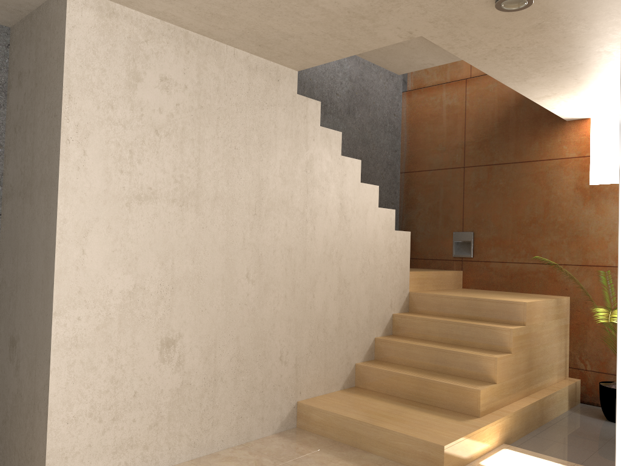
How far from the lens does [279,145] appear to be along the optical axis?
3653mm

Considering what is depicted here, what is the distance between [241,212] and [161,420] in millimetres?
1306

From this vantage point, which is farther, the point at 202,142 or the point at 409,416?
the point at 409,416

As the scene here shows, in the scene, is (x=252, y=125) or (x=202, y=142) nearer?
(x=202, y=142)

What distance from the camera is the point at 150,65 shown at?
9.67 feet

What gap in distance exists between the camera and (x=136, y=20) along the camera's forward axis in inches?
113

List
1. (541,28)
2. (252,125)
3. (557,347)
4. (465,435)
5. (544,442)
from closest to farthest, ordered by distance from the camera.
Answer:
1. (541,28)
2. (465,435)
3. (252,125)
4. (544,442)
5. (557,347)

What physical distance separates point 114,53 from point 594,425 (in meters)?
4.22

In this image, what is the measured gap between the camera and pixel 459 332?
4.21m

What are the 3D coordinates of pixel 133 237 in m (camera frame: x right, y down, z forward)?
(-0.95, 0.02, 2.87)

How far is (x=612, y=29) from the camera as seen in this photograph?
293 cm

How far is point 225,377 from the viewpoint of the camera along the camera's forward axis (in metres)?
3.33

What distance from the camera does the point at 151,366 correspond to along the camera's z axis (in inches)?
116

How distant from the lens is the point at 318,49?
3359 mm

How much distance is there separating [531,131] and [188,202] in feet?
11.7

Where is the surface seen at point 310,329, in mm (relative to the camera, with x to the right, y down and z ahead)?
(2, 699, 3885)

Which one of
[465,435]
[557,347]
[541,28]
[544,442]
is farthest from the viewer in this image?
[557,347]

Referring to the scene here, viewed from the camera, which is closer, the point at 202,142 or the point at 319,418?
the point at 202,142

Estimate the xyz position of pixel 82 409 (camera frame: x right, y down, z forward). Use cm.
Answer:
(-113, 88, 267)

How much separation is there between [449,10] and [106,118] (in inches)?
72.6

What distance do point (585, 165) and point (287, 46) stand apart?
3.03 meters

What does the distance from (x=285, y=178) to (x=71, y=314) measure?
5.41 ft

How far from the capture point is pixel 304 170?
3.83 meters
